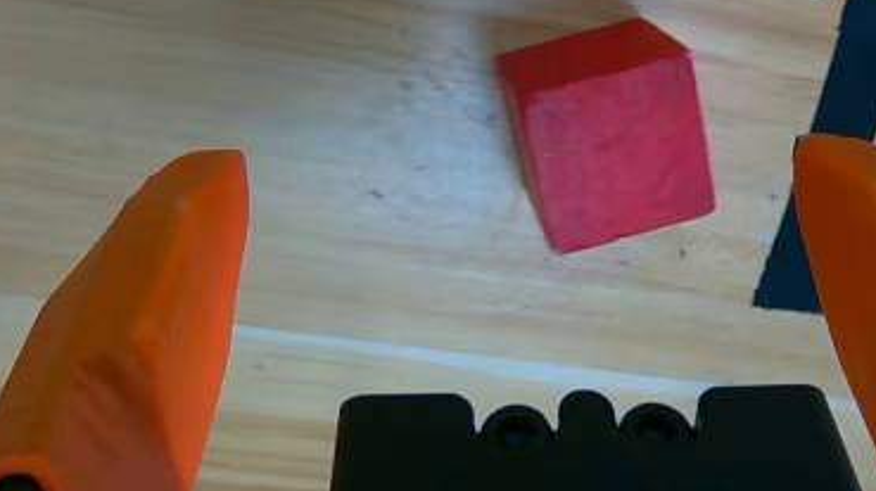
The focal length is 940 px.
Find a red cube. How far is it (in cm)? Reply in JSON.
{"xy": [606, 96], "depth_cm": 20.4}
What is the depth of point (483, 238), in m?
0.256
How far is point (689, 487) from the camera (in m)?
0.072
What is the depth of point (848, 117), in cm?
25.7
